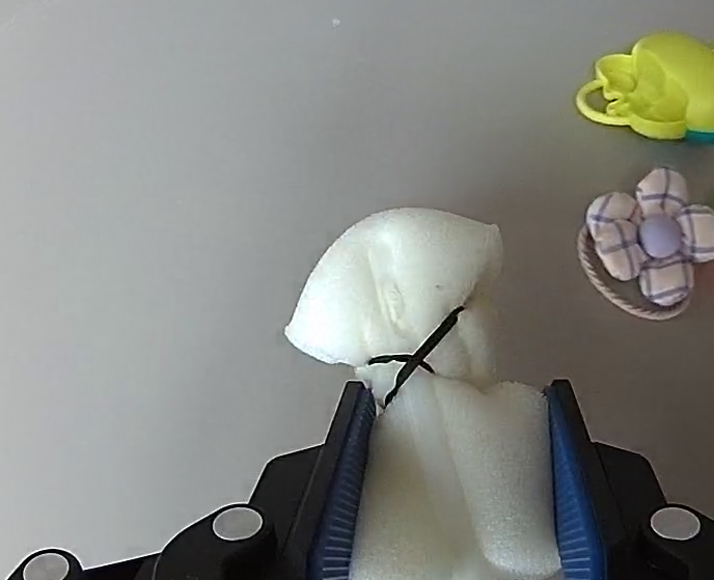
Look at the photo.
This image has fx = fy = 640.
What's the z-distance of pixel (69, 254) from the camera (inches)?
6.7in

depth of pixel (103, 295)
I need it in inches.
6.5in

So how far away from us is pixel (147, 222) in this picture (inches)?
6.9in

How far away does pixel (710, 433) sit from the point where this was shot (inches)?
5.9in

